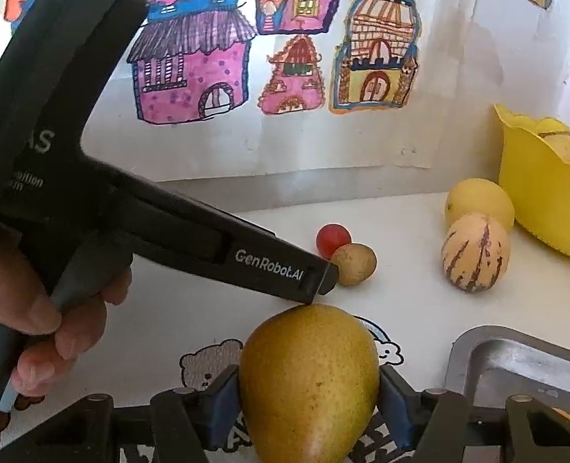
Along the camera's viewing axis, the yellow-green mango @ (x=309, y=389) is 4.2 inches out.
The straight-line distance between the metal tray @ (x=569, y=381) and the yellow-green mango @ (x=309, y=389) is 7.2 inches.
From the lens, the metal tray @ (x=569, y=381) is about 6.9 inches away.
The 3D distance between the point at (x=225, y=208) and the point at (x=272, y=293) comes to 6.9 inches.
